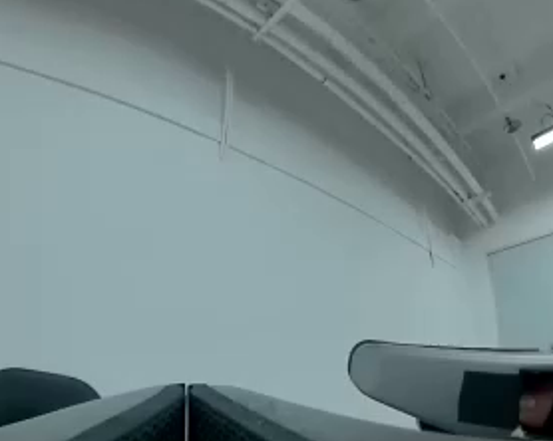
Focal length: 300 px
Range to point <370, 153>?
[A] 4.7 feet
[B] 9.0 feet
[B] 9.0 feet
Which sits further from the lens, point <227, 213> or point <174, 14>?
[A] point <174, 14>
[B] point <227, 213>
[A] point <174, 14>
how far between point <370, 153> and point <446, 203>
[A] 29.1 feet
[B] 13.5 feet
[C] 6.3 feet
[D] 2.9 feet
[C] 6.3 feet
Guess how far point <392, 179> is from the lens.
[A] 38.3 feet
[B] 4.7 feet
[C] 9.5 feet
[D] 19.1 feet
[C] 9.5 feet
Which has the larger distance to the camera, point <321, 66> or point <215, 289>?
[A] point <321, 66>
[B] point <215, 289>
[A] point <321, 66>
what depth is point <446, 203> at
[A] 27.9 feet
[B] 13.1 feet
[B] 13.1 feet
